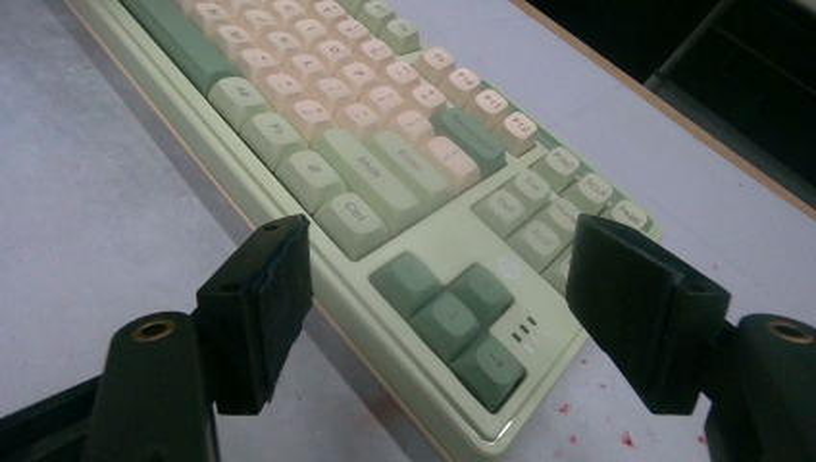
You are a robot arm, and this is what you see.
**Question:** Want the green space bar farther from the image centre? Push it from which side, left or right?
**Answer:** right

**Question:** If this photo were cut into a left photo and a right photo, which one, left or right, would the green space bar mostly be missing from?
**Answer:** right

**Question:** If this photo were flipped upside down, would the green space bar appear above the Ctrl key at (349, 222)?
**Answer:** no

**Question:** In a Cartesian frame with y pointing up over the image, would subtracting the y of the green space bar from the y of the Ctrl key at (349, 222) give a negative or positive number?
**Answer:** negative

